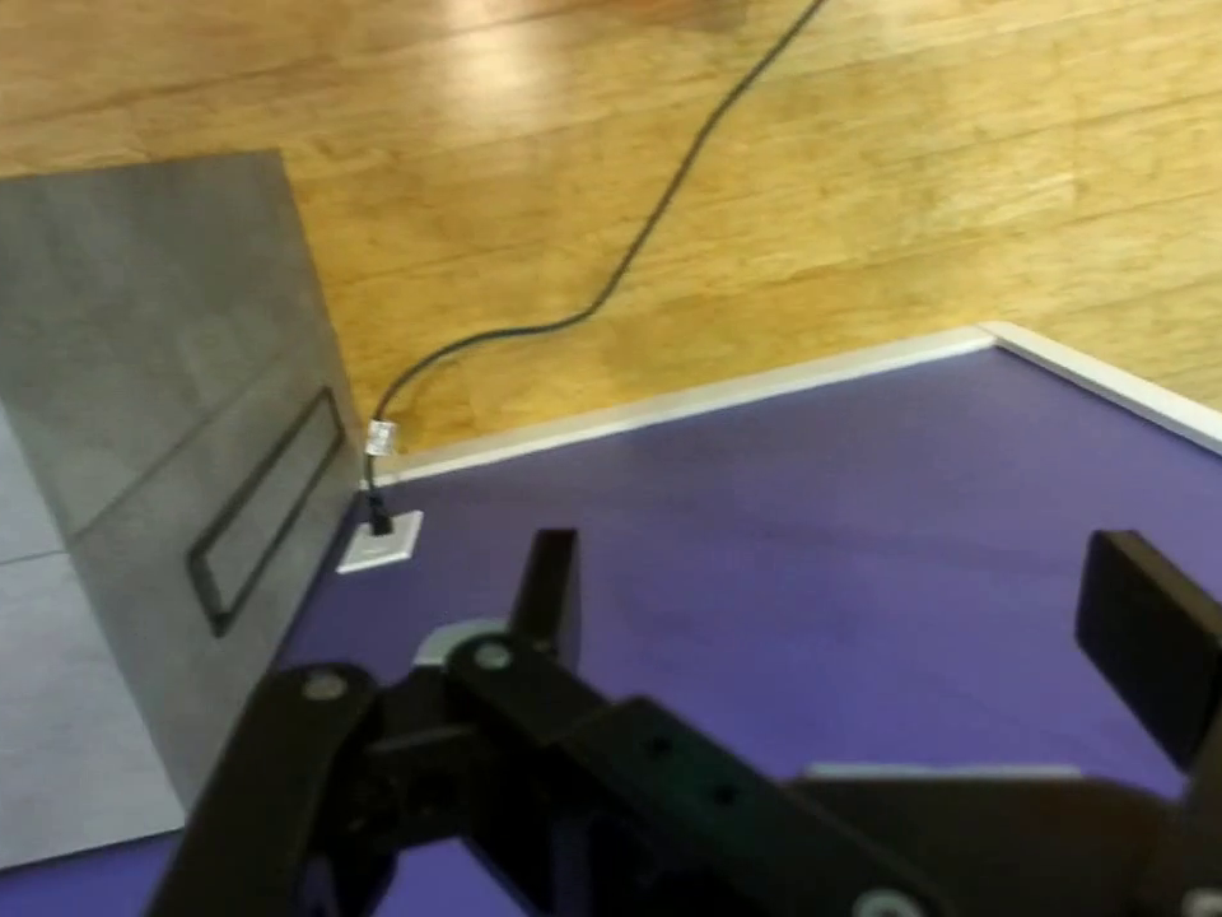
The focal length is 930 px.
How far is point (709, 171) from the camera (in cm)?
125.4
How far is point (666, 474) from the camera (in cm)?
112.8
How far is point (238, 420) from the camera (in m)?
0.864
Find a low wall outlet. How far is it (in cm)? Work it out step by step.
Location: (373, 552)
Opposite edges: (345, 549), (418, 534)
Size in pixels = √((418 - 345)² + (549 - 534)²) = 75 px
Physical size ≈ 8.4 cm
Distance from the camera = focal length × physical size / size in pixels = 930 × 8.4 / 75 = 104.2 cm
